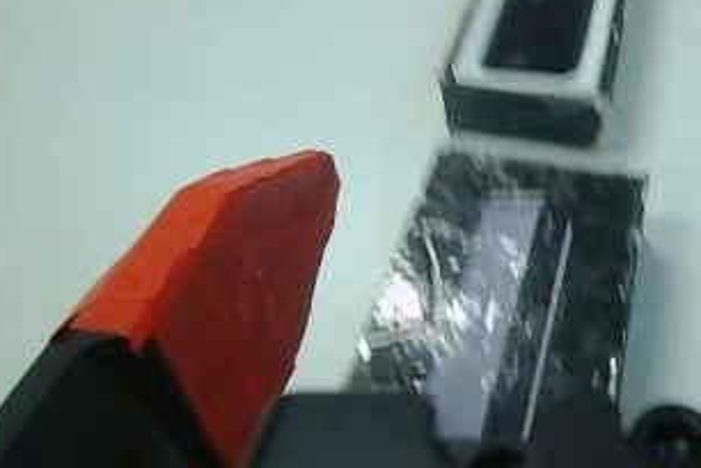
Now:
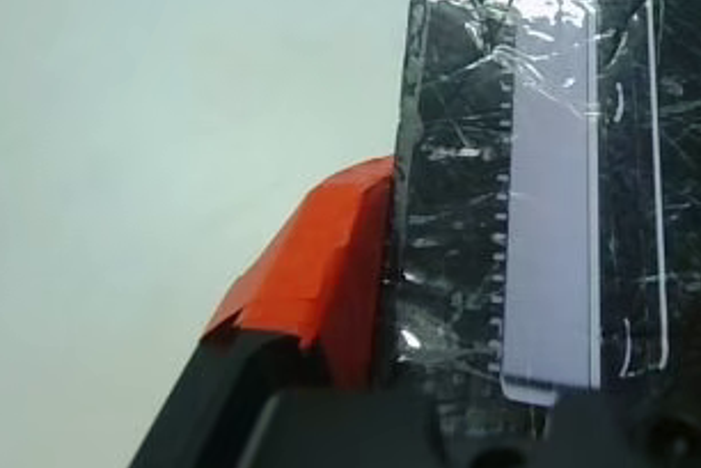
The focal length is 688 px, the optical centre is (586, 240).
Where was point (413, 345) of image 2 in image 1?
hidden
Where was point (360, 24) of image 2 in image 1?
[290, 138]
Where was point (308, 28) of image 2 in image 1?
[244, 150]
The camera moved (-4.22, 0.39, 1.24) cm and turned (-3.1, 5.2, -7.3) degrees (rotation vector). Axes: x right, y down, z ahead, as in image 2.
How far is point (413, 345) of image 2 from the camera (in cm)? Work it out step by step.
Match in image 1: hidden, so can't triangulate
Depth ≈ 10.1 cm
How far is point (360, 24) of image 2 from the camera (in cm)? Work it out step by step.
Match in image 1: (290, 138)
Lens distortion: small
Corrected for the turn = (290, 138) rotated by (3.1, -5.2, 7.3) degrees = (228, 51)
Disparity in x = 228 − 360 = -132 px
Pixels from centre = 228 − 586 = -358 px
Depth = (focal length × move right − pixels from centre × move ahead) / disparity = (688 × (-4.22) − (-358) × 1.24) / (-132) = (-2903.36 − (-443.92)) / (-132) = -2459.44 / (-132) = 18.6 cm
